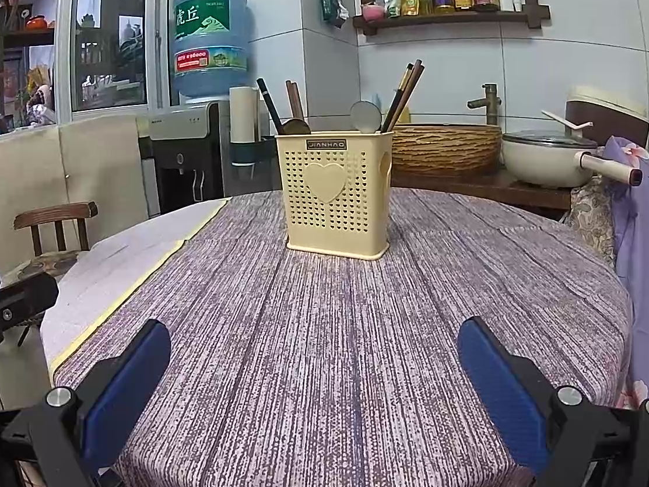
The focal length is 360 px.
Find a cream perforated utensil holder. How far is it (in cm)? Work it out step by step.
Pixel: (333, 175)
Endpoints: (283, 193), (388, 196)
Size in pixels = sqrt((388 - 283)**2 + (196 - 193)**2) = 105 px
Actual size ~ 13.7 cm
Depth = focal length * actual size / size in pixels = 360 * 13.7 / 105 = 47.0 cm
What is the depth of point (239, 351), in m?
0.272
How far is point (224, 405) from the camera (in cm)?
21.1
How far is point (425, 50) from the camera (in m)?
1.229
